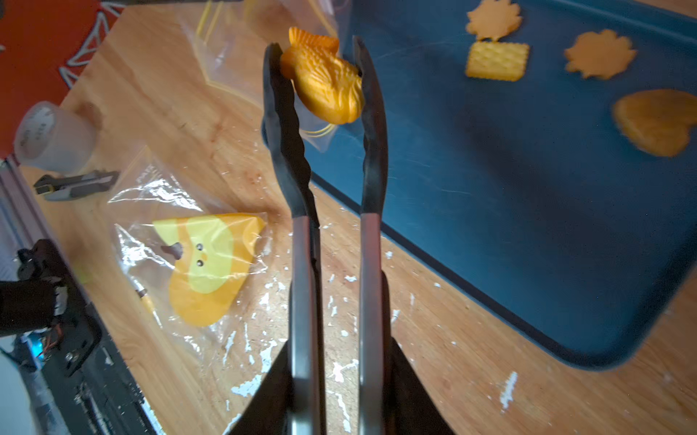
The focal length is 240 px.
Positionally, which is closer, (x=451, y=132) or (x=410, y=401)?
(x=410, y=401)

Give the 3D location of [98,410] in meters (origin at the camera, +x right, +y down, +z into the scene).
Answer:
(-0.306, 0.234, 0.308)

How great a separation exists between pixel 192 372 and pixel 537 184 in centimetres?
40.1

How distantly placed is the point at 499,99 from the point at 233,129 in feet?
1.000

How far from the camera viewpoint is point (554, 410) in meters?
0.191

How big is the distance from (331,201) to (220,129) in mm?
187

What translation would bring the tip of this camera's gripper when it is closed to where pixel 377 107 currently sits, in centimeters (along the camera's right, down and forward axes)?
(1.4, -9.0, 0.2)

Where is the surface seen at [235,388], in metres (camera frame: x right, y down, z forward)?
(-0.114, 0.178, 0.264)

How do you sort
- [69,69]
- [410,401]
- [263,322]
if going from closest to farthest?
[410,401], [263,322], [69,69]

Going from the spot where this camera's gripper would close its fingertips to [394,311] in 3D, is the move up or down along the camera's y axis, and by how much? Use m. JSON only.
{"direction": "down", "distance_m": 0.038}

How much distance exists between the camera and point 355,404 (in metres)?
0.229

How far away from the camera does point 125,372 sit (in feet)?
1.016

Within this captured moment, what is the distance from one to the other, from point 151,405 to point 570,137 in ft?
1.671

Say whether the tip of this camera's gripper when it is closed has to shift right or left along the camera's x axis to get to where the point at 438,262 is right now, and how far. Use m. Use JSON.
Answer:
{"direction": "right", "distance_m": 0.090}

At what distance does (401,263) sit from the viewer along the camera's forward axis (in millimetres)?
239

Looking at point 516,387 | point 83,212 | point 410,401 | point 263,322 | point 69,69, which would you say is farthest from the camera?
point 69,69

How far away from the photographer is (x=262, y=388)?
0.229 ft

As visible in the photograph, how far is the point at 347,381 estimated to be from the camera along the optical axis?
234 millimetres

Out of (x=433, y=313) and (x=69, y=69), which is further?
(x=69, y=69)

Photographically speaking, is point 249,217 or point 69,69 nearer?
point 249,217

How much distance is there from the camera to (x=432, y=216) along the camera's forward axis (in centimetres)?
23.3

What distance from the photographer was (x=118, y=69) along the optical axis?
40.3cm

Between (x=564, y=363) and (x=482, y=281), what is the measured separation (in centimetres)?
7.3

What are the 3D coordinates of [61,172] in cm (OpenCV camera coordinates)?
(-43.9, -5.7, 38.2)

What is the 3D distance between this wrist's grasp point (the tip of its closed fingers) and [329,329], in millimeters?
164

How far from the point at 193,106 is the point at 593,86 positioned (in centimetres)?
45.1

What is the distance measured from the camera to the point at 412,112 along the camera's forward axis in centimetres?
25.3
